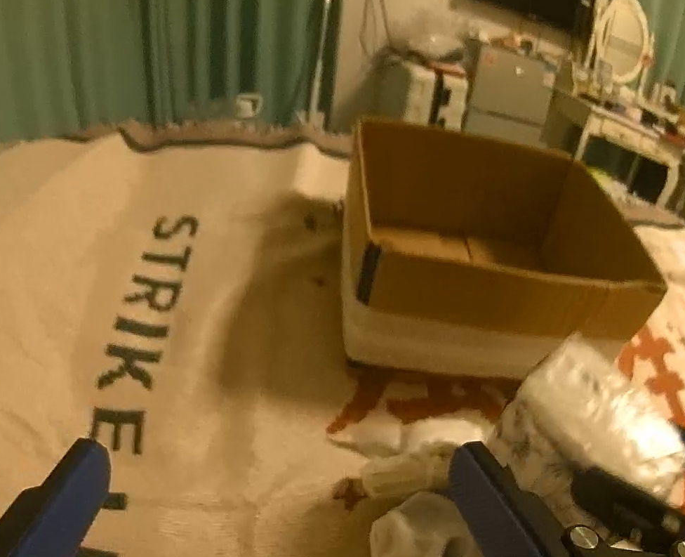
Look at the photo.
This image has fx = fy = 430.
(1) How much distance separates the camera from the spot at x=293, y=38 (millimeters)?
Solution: 1845
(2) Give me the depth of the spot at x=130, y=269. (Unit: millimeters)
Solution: 319
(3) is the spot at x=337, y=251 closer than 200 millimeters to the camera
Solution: No.
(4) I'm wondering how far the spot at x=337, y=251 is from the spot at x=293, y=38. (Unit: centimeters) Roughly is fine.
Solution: 188
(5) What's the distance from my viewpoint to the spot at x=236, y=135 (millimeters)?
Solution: 504
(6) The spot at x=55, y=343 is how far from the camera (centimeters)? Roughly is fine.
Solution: 25
